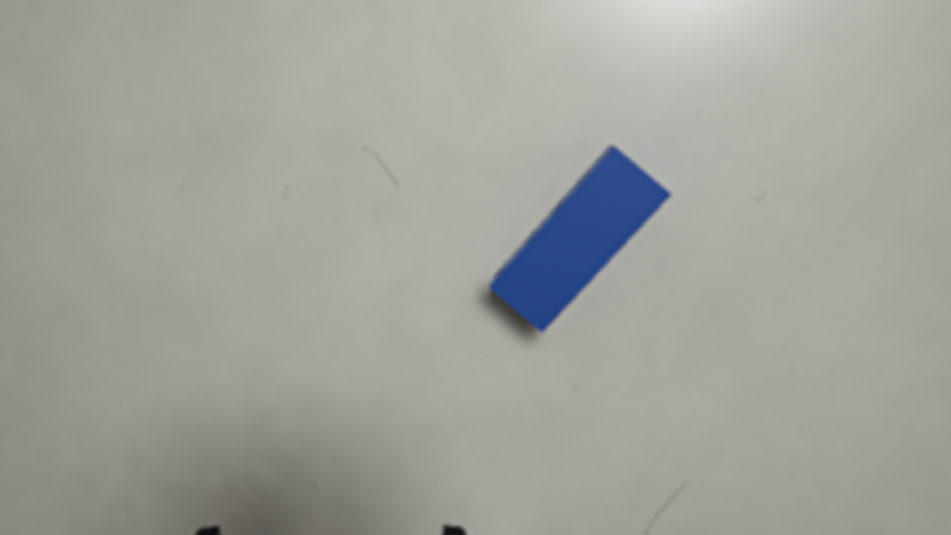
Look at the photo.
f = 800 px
> what's the side-to-side gap from the fingers to the block
82 millimeters to the right to line up with the block.
> The gripper needs to line up with the surface at x=324, y=357; what side-to-side move does that take?
It comes to 13 millimeters to the left.
> The surface at x=918, y=497, relative to the gripper: left side or right side?
Should be right.
> How far does the hand need to go straight ahead to be even with the surface at x=324, y=357?
175 millimeters more.
> From the hand camera, give the block's vertical offset from the gripper centerline.
Roughly 21 millimeters up.
> How much farther forward along the tool axis is the block than the fingertips?
142 millimeters forward.
